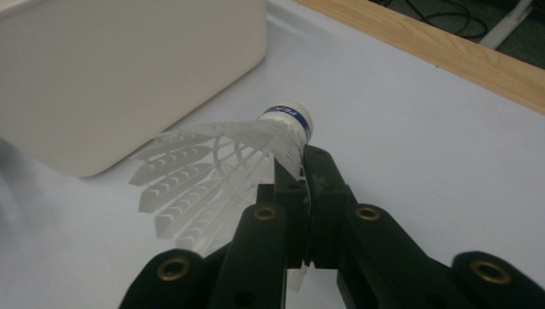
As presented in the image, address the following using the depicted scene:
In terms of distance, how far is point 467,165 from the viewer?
242 millimetres

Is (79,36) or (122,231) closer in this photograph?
(79,36)

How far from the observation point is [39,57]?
15.7cm

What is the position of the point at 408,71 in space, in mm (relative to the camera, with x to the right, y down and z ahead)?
(149, -91, 305)

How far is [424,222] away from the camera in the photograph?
21.8 cm

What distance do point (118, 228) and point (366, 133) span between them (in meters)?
0.23

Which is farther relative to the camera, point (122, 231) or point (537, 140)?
point (537, 140)

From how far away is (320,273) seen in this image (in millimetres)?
202

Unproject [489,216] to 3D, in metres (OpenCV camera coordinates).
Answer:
(0.170, 0.049, 0.218)

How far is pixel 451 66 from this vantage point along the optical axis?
0.34 meters

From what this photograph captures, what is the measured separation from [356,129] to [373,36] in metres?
0.18

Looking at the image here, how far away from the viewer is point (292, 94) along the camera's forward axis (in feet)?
0.97

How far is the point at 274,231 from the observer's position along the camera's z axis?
0.223 feet

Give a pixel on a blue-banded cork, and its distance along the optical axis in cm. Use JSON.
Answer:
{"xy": [287, 121], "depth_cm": 14.0}

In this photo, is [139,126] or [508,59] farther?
[508,59]

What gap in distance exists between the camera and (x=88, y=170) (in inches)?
9.30

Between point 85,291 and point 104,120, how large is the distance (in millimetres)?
127
